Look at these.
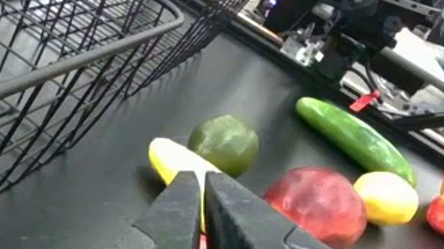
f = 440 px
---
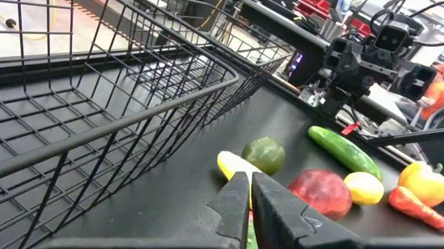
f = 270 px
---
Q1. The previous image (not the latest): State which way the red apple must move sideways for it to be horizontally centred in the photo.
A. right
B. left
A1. B. left

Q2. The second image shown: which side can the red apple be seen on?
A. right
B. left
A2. A. right

